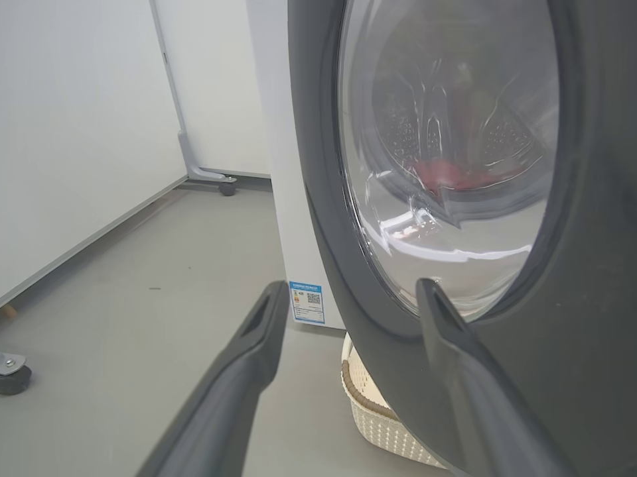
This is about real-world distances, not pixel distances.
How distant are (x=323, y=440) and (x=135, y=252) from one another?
22.79 inches

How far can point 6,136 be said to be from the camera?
69.2 cm

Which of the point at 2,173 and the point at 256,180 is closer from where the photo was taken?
the point at 2,173

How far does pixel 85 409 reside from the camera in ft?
1.56

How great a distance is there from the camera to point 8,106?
0.69 m

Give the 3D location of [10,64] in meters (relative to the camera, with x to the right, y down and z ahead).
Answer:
(-0.613, -0.347, 0.675)

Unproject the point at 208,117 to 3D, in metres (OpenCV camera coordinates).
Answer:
(-0.355, -0.393, 1.096)

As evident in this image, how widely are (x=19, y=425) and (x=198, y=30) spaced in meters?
1.00

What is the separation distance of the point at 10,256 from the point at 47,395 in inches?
15.49

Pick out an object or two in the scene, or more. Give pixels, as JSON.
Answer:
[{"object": "door", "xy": [620, 298]}]

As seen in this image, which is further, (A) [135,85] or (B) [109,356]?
(A) [135,85]

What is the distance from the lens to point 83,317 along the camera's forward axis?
1.986 feet

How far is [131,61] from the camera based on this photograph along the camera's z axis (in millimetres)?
931

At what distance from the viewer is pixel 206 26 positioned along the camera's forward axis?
94.9cm

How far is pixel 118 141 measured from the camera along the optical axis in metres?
0.94

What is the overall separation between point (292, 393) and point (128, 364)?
271 mm

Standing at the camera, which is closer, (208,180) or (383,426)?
(383,426)

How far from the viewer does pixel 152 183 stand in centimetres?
107.4
